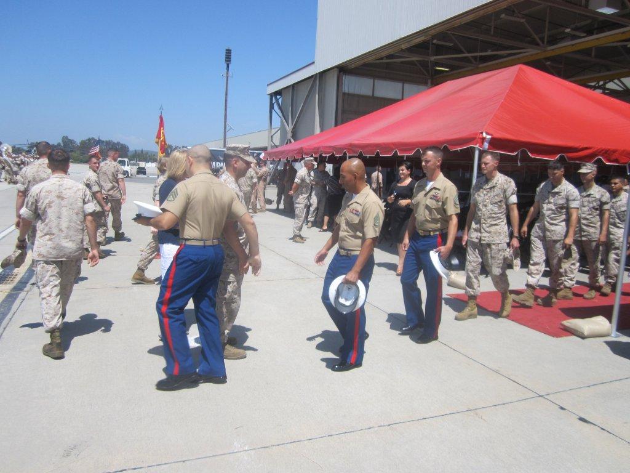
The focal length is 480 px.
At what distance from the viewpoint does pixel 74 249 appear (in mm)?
4027

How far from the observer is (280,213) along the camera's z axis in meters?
16.8

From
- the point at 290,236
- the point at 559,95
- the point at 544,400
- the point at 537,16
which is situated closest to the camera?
the point at 544,400

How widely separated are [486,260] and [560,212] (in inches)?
60.1

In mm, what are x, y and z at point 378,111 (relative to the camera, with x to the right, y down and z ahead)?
(1762, -3448, 13406)

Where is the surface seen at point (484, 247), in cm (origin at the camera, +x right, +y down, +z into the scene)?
(188, 13, 537)

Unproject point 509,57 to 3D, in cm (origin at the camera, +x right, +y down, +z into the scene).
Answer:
(681, -625, 1694)

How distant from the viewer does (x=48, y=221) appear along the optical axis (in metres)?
3.96

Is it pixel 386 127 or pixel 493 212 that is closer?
pixel 493 212

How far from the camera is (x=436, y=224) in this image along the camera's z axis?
4.58 m

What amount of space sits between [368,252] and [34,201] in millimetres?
2741

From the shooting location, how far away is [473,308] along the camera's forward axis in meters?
5.50

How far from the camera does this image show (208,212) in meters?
3.31

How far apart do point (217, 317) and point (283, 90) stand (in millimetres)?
23565

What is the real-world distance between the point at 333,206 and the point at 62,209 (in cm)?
932

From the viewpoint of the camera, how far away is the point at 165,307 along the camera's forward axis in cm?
329

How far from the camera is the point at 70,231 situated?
4016mm

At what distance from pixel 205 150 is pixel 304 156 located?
967 centimetres

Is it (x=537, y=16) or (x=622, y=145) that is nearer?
(x=622, y=145)

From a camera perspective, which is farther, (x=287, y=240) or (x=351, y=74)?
(x=351, y=74)

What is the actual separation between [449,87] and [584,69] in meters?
12.3

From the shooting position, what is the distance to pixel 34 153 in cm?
3547

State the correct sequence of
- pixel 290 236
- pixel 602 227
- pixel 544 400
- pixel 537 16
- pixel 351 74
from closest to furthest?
pixel 544 400
pixel 602 227
pixel 290 236
pixel 537 16
pixel 351 74
